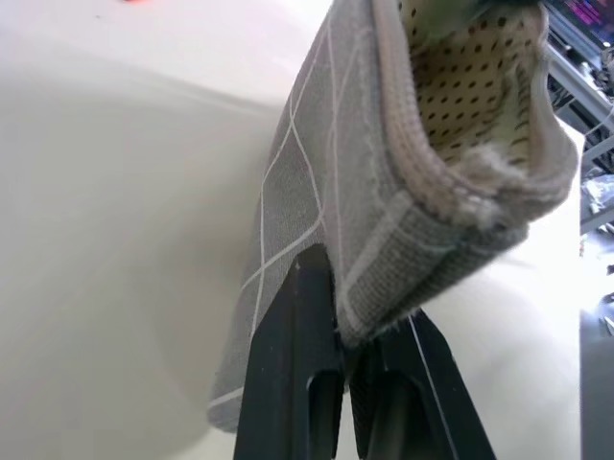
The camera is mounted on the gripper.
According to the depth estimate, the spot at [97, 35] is 219 millimetres from the camera.
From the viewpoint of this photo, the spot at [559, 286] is 302 millimetres away.
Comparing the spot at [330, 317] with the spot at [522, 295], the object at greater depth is the spot at [522, 295].
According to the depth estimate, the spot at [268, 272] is 130 millimetres from the camera.
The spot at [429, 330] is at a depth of 68 millimetres.
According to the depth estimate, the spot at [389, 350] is 62 millimetres from the camera.
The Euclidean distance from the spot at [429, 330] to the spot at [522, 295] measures 248 millimetres.
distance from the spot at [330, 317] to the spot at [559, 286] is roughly 312 millimetres
